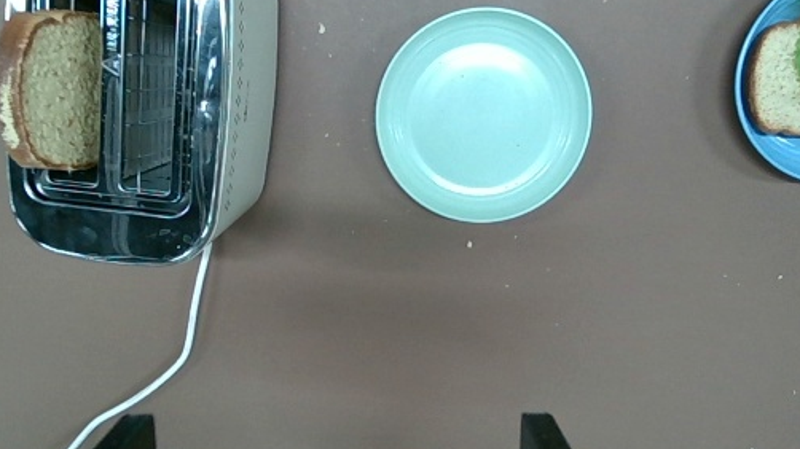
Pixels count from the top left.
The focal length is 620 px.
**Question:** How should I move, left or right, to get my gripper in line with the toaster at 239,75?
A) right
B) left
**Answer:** B

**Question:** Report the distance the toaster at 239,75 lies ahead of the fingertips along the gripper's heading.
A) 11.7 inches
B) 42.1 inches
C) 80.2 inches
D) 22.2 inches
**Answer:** A

